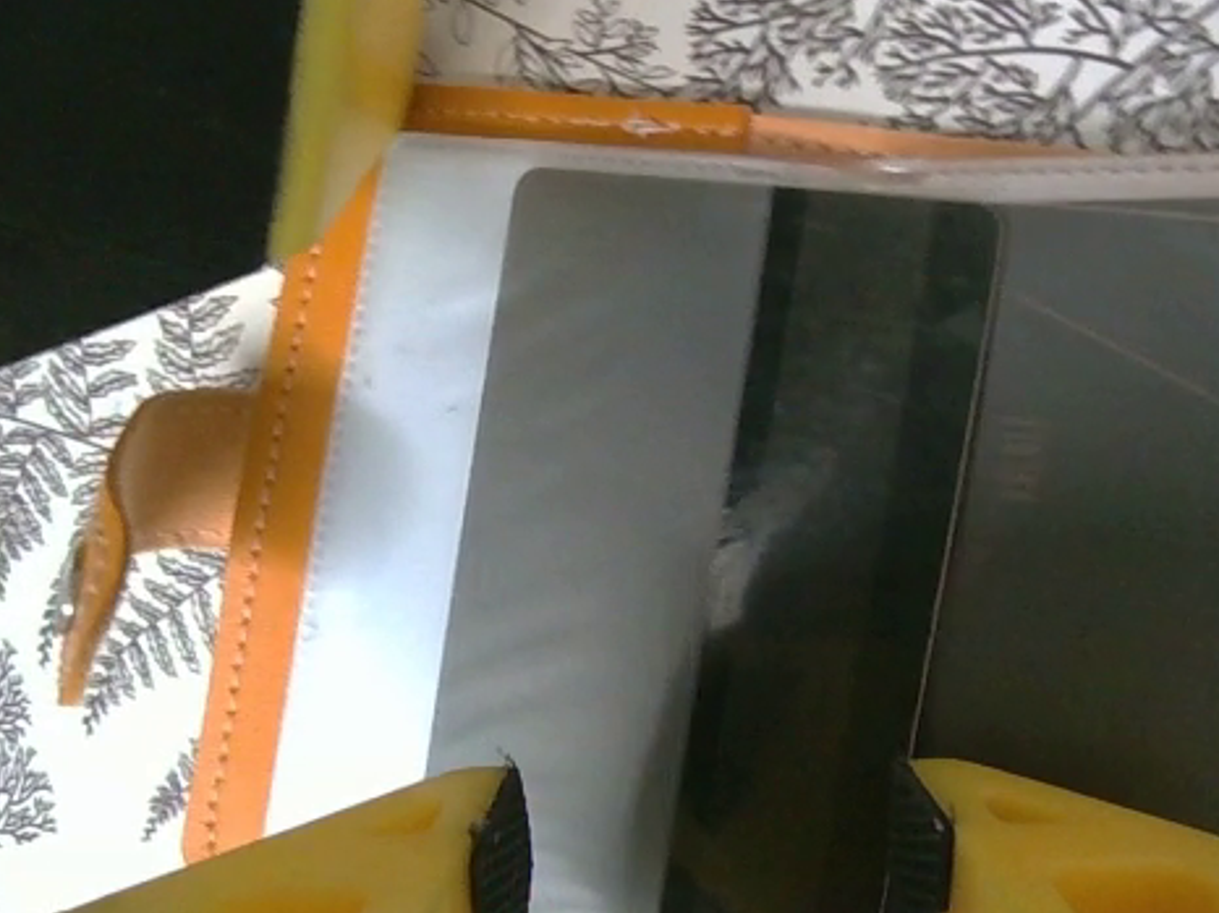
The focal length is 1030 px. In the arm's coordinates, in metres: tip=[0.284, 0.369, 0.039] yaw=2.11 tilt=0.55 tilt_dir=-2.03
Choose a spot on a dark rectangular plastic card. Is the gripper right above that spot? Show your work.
Dark rectangular plastic card: pixel (835, 579)
Where the gripper would land: (748, 767)
Error right in the picture ≈ 0.009 m
Error up in the picture ≈ 0.019 m
Picture right, in the arm's axes = (cos(yaw), sin(yaw)) = (cos(2.11), sin(2.11)) = (-0.513, 0.858)
Picture up, in the arm's axes = (-sin(yaw), cos(yaw)) = (-0.858, -0.513)
Move = error right × picture right + error up × picture up = 0.009 × (-0.513, 0.858) + 0.019 × (-0.858, -0.513) = (-0.021, -0.002) m
Target = tip + move = (0.284, 0.369) + (-0.021, -0.002) = (0.263, 0.367) m
Distance to move = √((-0.021)² + (-0.002)²) = 0.021 m
Lined up (within 0.02 m)? 0.021 ≥ 0.02, so no
